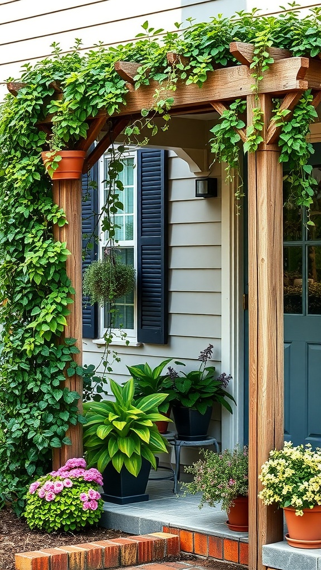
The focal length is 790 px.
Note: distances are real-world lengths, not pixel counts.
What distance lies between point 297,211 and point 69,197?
1635 millimetres

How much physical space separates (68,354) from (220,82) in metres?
1.92

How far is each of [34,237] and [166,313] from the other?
1714 millimetres

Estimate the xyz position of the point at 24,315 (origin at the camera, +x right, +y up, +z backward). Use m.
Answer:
(-0.88, -0.20, -5.07)

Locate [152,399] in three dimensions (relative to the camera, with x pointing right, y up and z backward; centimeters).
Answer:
(-5, -75, -518)

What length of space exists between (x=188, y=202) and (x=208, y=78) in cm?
211

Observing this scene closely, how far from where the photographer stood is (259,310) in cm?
404

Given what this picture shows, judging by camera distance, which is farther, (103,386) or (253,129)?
(103,386)

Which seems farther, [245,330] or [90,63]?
[245,330]

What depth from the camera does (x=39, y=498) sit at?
465 cm

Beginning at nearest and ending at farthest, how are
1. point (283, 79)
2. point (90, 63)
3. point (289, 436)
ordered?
point (283, 79) < point (90, 63) < point (289, 436)

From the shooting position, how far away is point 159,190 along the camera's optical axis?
641cm

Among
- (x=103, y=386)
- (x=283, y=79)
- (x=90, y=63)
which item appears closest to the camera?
(x=283, y=79)

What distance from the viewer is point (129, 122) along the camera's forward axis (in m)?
5.06

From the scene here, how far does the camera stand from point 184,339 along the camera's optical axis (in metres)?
6.26

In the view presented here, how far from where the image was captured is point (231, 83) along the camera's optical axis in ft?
13.4

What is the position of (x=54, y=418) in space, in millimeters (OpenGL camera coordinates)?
(-653, -825, -4879)

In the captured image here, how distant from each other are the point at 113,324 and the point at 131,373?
2.61 feet

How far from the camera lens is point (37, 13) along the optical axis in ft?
21.8

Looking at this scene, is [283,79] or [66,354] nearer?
[283,79]

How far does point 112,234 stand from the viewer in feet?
18.3

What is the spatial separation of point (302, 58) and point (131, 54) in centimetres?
117

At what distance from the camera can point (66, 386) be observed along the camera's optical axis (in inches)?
195
